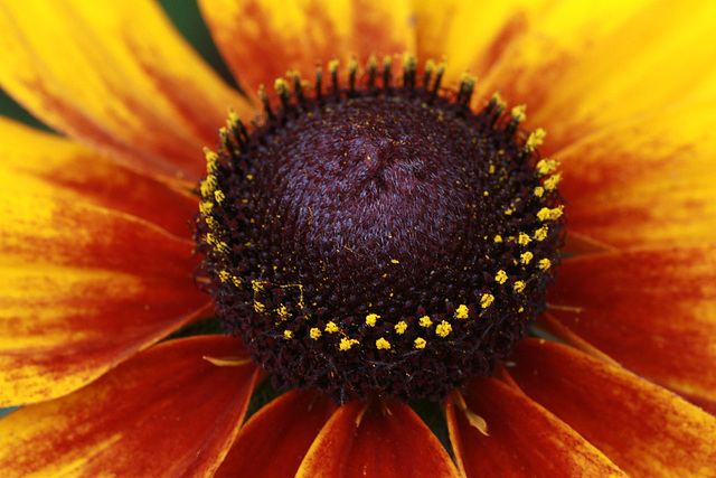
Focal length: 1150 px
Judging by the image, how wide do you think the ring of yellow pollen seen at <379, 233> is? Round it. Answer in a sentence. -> The ring of yellow pollen seen at <379, 233> is roughly 2 cm across.
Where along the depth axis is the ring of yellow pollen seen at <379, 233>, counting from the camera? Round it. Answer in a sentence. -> From the viewpoint of this photo, the ring of yellow pollen seen at <379, 233> is 6 cm away.
